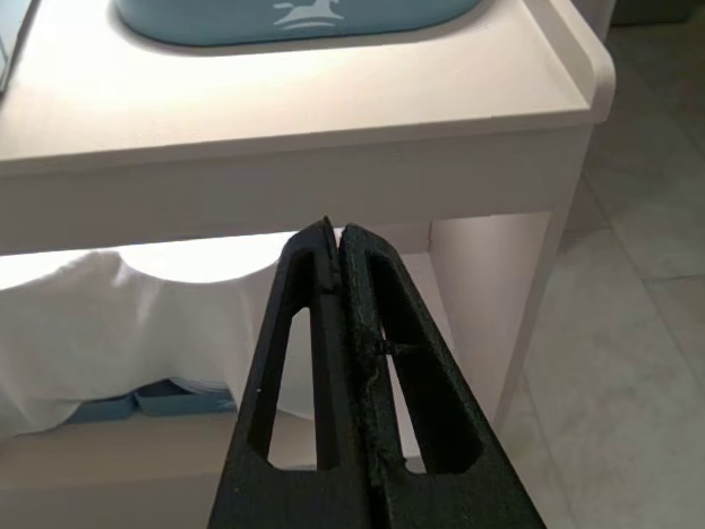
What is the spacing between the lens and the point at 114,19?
628 millimetres

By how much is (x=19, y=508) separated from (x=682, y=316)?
1262 millimetres

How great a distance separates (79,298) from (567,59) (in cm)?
53.3

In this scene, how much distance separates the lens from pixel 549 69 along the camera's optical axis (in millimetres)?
568

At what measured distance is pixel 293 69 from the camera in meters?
0.576

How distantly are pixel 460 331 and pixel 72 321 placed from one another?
47.7 centimetres

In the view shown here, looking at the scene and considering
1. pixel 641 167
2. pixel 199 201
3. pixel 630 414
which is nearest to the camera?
pixel 199 201

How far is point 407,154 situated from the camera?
1.792 feet

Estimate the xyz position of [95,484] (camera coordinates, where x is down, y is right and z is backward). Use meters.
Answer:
(0.265, -0.312, -0.853)

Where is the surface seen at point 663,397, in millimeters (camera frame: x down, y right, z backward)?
(243, 561, -1397)

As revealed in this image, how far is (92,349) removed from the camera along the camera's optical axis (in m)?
0.805

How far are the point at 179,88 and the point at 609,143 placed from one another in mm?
1506

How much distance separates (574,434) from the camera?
134.1 centimetres

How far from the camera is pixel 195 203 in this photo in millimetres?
551

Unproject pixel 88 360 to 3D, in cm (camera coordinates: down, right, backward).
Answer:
(11.0, -30.4, -81.6)

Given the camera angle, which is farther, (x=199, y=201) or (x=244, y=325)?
(x=244, y=325)

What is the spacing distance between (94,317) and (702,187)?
4.839 feet

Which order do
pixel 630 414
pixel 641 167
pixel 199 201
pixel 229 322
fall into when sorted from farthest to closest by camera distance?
1. pixel 641 167
2. pixel 630 414
3. pixel 229 322
4. pixel 199 201

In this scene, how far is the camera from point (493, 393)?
825 millimetres

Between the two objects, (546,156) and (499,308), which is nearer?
(546,156)

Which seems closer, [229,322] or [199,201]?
[199,201]

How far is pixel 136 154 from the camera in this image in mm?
511

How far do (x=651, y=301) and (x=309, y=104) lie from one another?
119.3 cm
